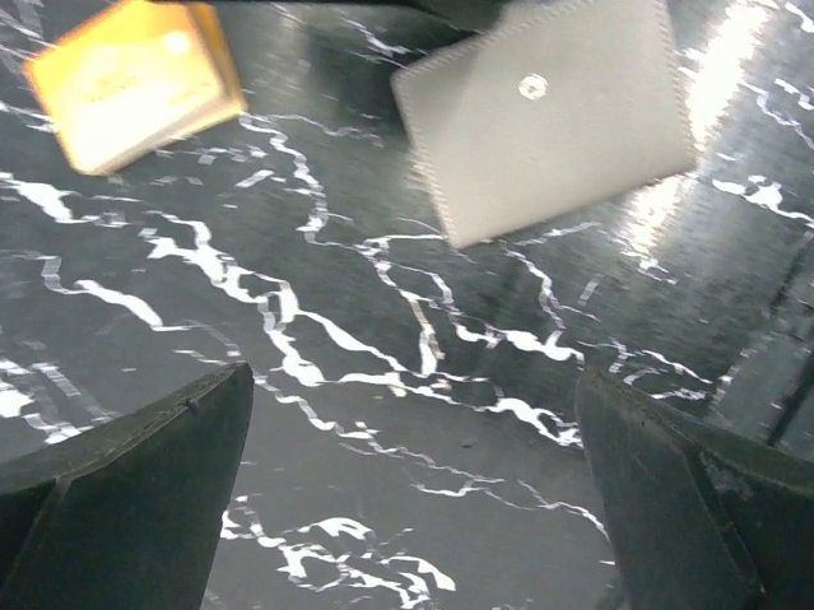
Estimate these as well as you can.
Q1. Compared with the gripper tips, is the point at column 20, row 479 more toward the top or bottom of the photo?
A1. bottom

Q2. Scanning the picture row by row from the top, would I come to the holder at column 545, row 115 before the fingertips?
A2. yes

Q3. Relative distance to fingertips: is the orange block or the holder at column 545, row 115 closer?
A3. the holder

